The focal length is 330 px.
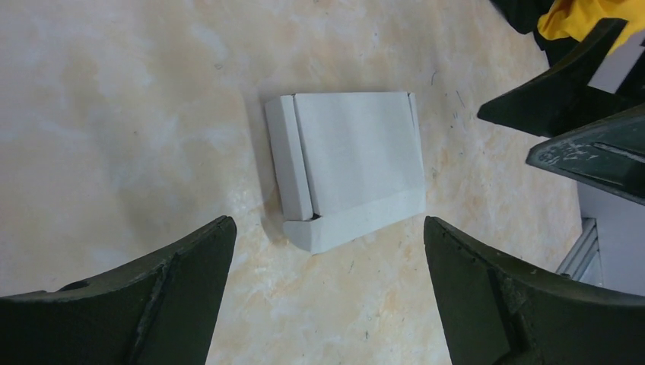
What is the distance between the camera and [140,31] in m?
0.175

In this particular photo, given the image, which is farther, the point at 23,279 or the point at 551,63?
the point at 551,63

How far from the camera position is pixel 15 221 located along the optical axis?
0.474 ft

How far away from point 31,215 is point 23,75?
0.208 ft

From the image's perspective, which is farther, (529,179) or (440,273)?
(529,179)

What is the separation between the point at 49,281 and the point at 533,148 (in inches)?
10.66

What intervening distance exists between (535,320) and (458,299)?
4.3 cm

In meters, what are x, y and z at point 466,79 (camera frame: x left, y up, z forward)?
(-0.163, 0.121, 0.383)

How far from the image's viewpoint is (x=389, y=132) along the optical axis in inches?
10.02

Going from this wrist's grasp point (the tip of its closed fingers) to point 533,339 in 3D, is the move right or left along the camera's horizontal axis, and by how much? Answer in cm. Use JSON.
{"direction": "right", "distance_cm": 4.3}

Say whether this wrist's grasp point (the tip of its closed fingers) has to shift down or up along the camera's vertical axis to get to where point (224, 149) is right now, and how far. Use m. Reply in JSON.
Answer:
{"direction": "up", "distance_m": 0.040}

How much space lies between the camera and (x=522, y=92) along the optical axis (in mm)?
276

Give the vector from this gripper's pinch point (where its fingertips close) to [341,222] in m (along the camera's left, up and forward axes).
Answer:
(-0.009, -0.007, 0.071)

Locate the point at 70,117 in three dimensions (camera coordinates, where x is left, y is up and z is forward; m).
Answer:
(0.124, 0.031, 0.157)

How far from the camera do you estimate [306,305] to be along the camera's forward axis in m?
0.240

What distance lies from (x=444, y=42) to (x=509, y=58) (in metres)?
0.162

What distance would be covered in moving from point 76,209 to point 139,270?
10.2cm

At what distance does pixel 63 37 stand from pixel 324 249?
0.179 m

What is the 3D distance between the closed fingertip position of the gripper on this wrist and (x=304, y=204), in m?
0.060

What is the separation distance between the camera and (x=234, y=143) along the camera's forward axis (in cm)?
20.8

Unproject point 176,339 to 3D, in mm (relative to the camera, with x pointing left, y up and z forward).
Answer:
(44, -46, 95)

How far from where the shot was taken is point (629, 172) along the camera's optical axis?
19.9cm

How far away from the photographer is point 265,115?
221mm

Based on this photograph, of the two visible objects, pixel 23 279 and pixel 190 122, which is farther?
pixel 190 122

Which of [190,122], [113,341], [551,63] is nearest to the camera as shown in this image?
[113,341]

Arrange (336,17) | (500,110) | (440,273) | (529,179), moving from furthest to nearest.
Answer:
(529,179) > (500,110) > (336,17) > (440,273)

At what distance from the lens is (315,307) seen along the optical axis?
0.246 m
